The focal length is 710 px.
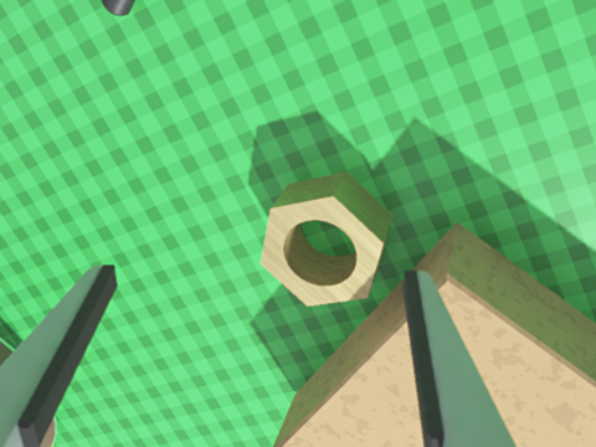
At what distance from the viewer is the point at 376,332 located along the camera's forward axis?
0.16 metres

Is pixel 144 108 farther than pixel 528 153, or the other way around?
pixel 144 108

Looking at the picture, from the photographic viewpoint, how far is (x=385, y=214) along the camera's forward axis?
161 mm

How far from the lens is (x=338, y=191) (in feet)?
0.50

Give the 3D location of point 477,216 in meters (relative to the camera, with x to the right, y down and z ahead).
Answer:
(0.040, -0.002, 0.158)

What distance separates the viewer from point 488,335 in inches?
5.62

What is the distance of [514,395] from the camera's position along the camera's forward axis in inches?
5.82

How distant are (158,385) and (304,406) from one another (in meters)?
0.06

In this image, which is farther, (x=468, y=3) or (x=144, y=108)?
(x=144, y=108)

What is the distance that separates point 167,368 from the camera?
207 millimetres

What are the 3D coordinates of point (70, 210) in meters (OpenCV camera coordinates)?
(-0.060, -0.003, 0.190)

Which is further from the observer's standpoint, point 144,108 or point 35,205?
point 35,205

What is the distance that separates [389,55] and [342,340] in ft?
0.25

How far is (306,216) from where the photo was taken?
0.506 ft

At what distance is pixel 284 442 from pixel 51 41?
0.11m

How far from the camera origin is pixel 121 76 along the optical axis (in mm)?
167

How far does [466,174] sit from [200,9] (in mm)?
68
